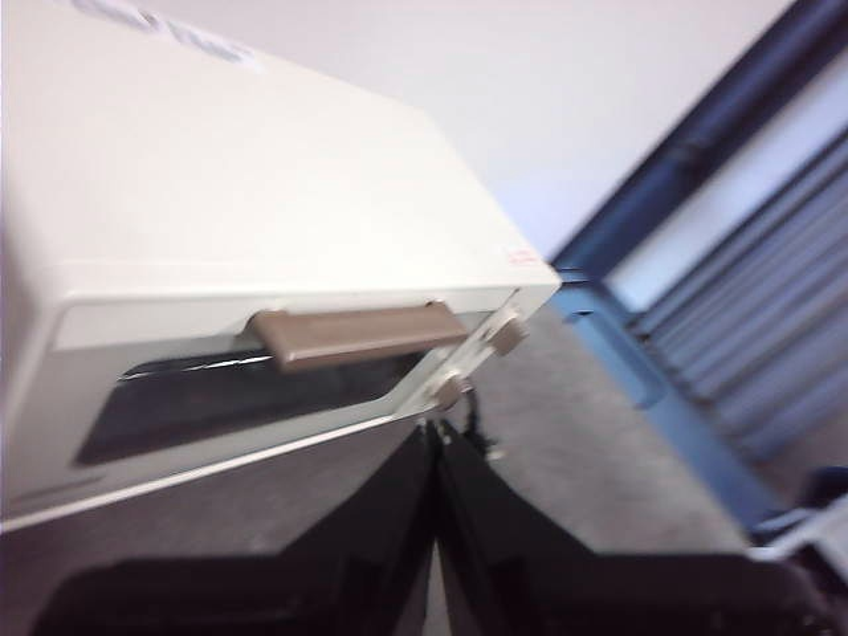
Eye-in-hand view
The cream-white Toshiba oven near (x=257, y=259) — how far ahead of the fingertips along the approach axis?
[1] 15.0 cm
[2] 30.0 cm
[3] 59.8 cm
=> 1
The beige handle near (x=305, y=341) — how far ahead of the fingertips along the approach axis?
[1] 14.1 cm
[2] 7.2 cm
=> 1
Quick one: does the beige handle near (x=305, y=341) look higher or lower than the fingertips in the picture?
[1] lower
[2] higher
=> 2
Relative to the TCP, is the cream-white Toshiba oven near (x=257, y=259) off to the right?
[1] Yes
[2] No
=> 2
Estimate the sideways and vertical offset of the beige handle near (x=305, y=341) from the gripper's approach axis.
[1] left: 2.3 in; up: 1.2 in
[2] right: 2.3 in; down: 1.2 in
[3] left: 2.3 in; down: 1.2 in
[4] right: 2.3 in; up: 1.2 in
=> 3
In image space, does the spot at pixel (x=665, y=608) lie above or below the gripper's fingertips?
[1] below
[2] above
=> 1
